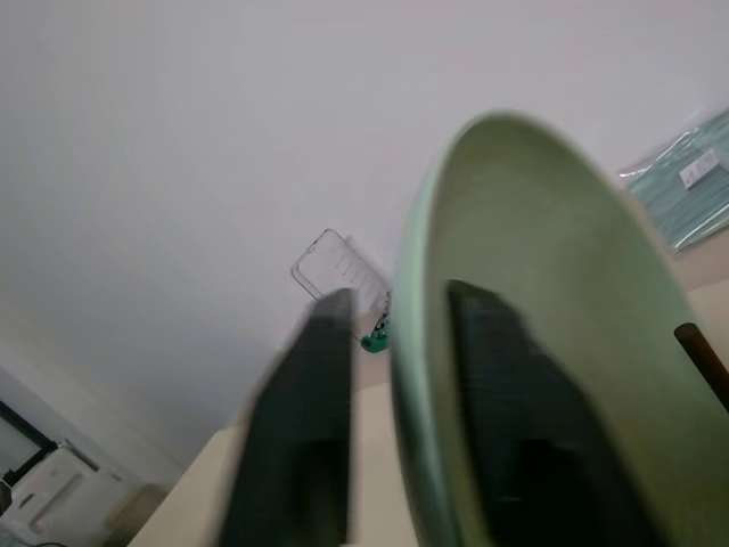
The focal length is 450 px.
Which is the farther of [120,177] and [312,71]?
[120,177]

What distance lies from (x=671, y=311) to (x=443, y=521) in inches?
6.75

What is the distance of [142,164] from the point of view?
79.1 centimetres

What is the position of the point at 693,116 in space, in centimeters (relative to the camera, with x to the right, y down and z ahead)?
(31.7, -14.8, 41.8)

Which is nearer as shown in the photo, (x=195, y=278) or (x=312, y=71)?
(x=312, y=71)

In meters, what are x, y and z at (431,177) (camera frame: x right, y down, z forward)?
(0.016, -0.021, 0.096)

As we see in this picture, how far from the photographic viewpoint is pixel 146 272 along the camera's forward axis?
0.961 meters

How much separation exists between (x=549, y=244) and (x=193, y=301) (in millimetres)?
893

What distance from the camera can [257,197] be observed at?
2.396ft

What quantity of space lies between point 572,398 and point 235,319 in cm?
90.4

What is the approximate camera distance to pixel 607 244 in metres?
0.180

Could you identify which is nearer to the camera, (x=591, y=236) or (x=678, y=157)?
(x=591, y=236)

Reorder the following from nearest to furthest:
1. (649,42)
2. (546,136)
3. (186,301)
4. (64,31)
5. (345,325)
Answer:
(345,325) < (546,136) < (649,42) < (64,31) < (186,301)

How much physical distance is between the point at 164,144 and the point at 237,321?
0.368 meters

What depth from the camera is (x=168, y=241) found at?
0.867 m

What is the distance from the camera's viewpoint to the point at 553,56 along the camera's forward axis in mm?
433

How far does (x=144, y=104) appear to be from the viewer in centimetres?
73.7

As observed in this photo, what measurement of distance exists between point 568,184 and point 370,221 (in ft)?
1.622

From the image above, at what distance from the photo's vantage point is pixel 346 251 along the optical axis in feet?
2.215

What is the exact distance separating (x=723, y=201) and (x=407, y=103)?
1.070ft

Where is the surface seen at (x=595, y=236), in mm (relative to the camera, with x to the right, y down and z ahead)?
(95, -15, 177)

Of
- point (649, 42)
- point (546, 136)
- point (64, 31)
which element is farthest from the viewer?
point (64, 31)

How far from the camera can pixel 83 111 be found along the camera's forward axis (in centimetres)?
78.5
